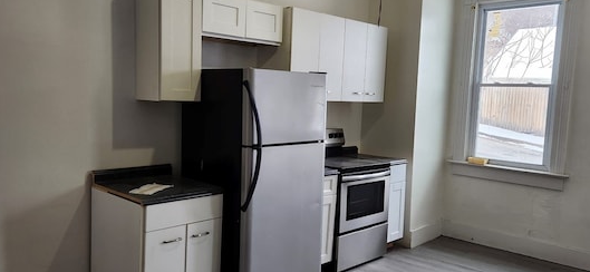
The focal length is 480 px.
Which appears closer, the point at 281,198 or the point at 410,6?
the point at 281,198

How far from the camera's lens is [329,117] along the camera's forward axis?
4405mm

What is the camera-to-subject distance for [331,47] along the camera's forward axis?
3.86 metres

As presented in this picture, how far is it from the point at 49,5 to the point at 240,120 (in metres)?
1.22

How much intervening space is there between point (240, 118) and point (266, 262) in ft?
3.00

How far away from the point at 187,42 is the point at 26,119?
986mm

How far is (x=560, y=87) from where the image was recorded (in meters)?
4.07

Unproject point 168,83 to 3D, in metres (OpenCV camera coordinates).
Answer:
(-0.75, -0.31, 2.89)

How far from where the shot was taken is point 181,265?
2700mm

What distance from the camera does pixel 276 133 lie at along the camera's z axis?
2.97 metres

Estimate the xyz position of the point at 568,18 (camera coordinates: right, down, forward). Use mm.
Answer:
(2316, -997, 4011)

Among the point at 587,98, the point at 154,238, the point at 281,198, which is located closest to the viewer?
the point at 154,238

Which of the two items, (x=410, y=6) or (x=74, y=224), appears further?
(x=410, y=6)

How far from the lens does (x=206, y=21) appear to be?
9.90 ft

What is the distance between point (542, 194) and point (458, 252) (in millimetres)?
905

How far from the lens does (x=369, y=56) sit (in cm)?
423

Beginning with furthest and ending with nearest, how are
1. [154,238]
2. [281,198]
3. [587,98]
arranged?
[587,98]
[281,198]
[154,238]

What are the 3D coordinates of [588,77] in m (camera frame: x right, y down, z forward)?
(2.44, -0.49, 3.93)

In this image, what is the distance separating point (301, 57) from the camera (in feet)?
11.8

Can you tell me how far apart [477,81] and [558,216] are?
143cm

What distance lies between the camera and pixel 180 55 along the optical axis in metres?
2.92

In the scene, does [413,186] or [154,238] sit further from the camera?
[413,186]

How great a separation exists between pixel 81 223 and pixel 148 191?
0.57 metres
